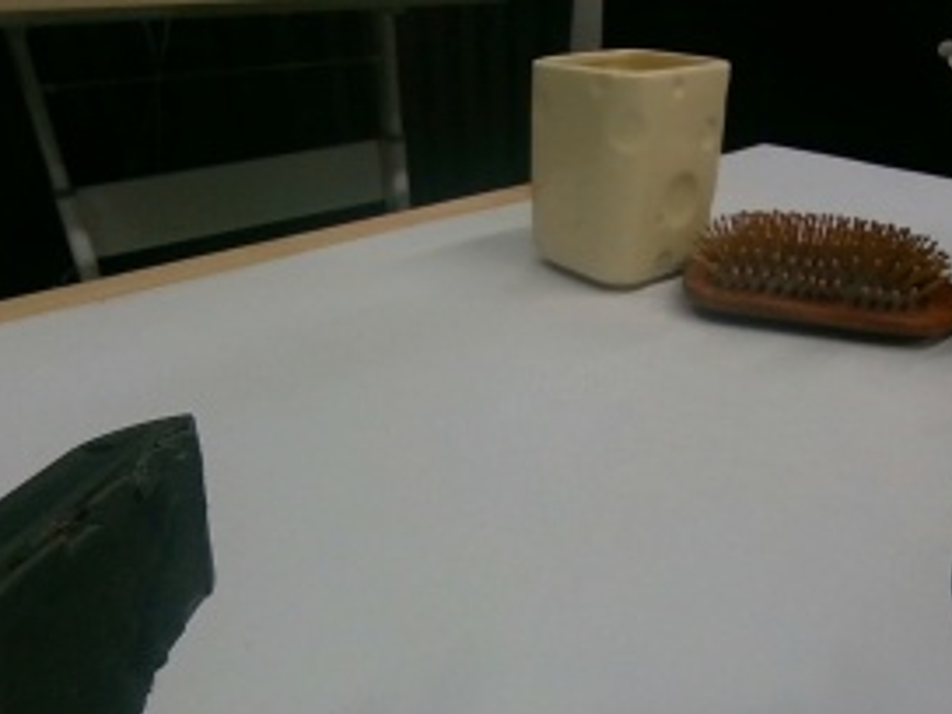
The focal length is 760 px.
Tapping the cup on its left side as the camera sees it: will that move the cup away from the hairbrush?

no

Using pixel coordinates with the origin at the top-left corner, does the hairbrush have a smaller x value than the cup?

no

